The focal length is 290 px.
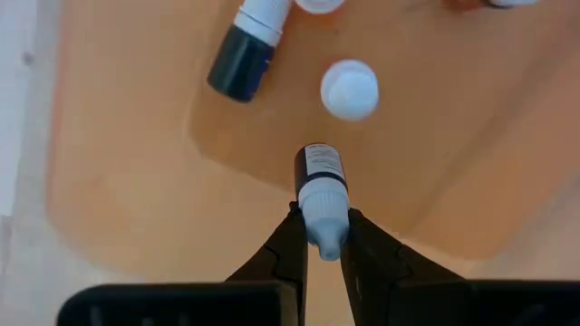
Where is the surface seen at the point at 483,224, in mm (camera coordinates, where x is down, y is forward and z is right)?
(29, 145, 95)

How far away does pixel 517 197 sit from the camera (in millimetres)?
137

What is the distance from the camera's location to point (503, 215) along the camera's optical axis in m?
0.142

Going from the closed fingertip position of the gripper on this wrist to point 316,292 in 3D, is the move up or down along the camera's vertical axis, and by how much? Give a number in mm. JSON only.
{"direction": "down", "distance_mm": 55}

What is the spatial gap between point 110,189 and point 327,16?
5.41 inches

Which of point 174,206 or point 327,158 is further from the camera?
point 174,206

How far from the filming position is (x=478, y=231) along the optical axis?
14.7cm

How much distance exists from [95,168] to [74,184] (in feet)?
0.057

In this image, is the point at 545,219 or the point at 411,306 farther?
the point at 545,219

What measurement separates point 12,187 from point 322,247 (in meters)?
0.178

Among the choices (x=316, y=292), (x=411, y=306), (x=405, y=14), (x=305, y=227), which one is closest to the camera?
(x=411, y=306)

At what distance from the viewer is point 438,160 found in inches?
5.24

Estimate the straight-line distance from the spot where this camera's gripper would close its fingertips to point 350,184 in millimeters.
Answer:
38

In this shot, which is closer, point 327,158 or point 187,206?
point 327,158

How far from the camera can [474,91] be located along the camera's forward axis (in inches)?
4.71

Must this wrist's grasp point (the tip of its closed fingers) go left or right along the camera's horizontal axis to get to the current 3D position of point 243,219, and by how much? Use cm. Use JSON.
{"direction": "left", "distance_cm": 3.6}

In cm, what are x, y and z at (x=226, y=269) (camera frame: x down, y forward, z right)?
(6.0, 17.1, -3.9)

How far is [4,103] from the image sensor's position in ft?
0.456

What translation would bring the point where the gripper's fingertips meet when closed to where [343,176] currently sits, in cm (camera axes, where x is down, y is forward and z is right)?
(-1.5, -0.3, 0.8)

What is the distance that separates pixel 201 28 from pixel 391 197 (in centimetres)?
11.4

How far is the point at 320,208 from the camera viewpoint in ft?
0.305

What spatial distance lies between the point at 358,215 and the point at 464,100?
7.1 cm

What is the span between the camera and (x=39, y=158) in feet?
0.493

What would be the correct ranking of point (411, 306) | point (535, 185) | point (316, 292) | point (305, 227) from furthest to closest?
point (316, 292) → point (535, 185) → point (305, 227) → point (411, 306)

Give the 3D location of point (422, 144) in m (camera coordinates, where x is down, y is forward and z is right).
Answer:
(-0.010, 0.130, 0.058)

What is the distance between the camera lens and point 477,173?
134 mm
